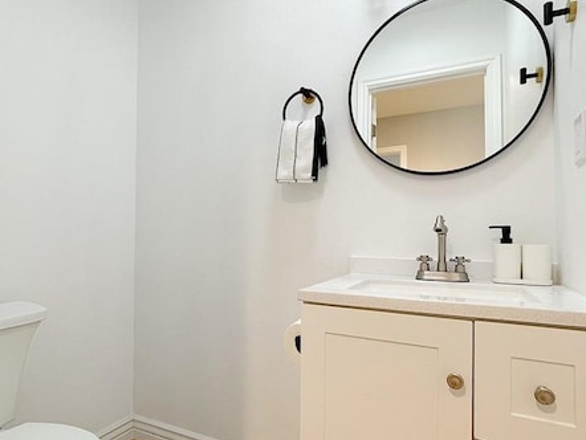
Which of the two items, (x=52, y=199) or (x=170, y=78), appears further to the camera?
(x=170, y=78)

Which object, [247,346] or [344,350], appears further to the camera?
[247,346]

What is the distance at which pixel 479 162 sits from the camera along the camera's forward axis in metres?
1.36

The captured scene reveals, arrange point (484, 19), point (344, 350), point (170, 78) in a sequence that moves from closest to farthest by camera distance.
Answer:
point (344, 350), point (484, 19), point (170, 78)

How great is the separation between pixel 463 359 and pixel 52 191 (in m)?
1.65

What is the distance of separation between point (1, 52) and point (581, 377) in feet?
6.67

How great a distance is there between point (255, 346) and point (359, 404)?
80cm

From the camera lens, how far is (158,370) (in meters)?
1.95

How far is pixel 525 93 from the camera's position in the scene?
1317 mm

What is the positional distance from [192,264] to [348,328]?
1078 millimetres

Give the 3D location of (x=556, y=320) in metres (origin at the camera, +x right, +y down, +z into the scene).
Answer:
(0.52, 0.20, 0.79)

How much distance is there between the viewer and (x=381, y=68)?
1505mm

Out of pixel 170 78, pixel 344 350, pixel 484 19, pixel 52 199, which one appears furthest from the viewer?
pixel 170 78

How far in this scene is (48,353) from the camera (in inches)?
63.7

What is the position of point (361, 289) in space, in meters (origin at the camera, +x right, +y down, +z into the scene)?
(0.21, 0.21, 1.21)

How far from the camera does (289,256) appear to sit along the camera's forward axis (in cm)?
165

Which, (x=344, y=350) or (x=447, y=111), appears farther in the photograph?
(x=447, y=111)

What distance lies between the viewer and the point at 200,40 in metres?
1.92

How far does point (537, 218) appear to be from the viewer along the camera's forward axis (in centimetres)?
129

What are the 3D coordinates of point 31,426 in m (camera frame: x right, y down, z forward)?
(-0.79, 0.62, 1.17)

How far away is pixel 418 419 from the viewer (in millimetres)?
905

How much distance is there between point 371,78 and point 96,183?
1.31 metres

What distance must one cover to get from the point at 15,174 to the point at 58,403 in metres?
0.96
